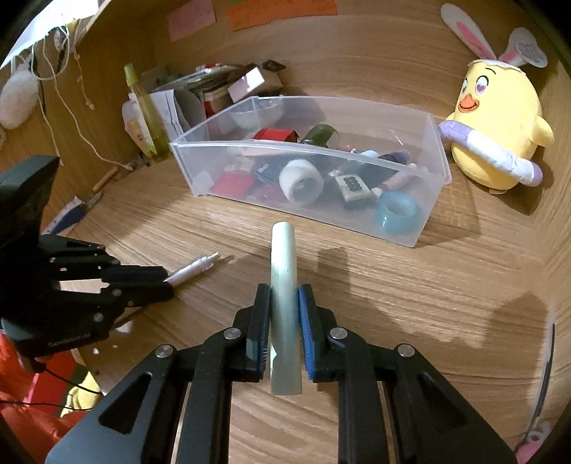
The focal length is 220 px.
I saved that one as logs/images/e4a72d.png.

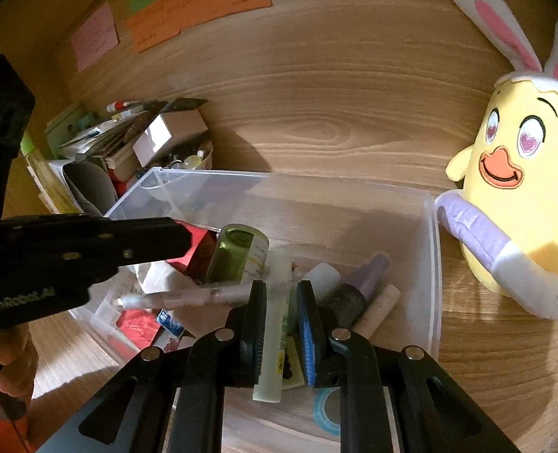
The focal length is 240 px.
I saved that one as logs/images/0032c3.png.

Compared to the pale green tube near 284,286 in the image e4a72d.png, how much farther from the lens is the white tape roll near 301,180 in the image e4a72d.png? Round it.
Estimated 2 inches.
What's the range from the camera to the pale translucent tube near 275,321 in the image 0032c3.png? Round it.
About 5 inches.
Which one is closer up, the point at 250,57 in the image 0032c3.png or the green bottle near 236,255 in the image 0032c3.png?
The green bottle near 236,255 in the image 0032c3.png, I think.
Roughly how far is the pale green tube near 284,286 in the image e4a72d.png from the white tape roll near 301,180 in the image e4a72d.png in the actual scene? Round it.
Somewhere around 4 inches.
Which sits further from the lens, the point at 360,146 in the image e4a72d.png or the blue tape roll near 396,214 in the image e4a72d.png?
The point at 360,146 in the image e4a72d.png is further away.
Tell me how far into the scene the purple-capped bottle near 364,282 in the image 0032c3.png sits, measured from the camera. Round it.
6 inches, roughly.
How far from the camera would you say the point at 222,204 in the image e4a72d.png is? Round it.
Around 10 inches.
